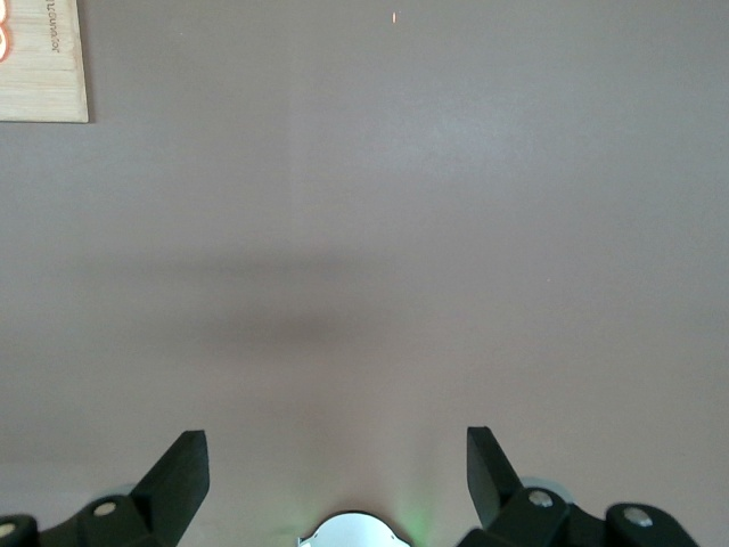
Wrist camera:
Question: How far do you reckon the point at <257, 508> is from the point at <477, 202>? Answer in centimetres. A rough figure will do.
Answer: 60 cm

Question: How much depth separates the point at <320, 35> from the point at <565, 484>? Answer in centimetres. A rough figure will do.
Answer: 13 cm

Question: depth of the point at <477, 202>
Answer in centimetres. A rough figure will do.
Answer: 61 cm

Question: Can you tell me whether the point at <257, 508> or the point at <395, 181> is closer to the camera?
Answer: the point at <395, 181>

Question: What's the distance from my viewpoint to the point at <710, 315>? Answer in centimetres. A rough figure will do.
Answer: 64 cm

